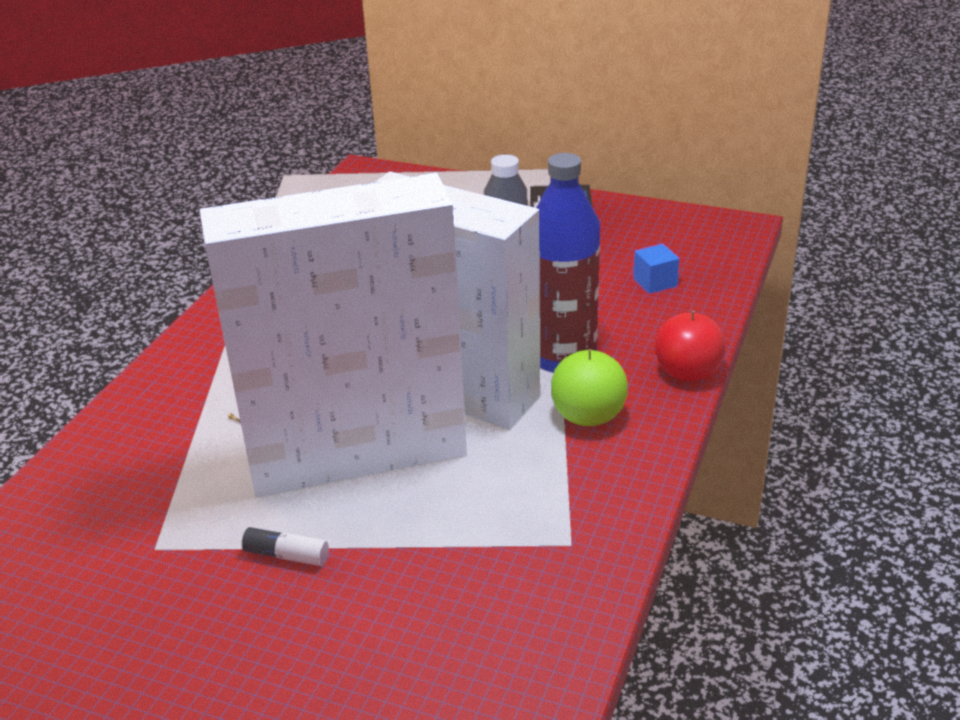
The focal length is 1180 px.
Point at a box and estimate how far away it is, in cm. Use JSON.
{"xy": [341, 329], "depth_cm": 96.8}
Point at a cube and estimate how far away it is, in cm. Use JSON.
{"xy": [656, 268], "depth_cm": 127.7}
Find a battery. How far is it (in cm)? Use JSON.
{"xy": [285, 546], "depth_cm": 96.7}
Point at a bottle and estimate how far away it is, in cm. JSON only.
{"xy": [567, 265], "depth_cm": 110.4}
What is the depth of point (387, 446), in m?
1.050
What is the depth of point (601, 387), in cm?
106.7
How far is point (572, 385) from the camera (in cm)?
107.2
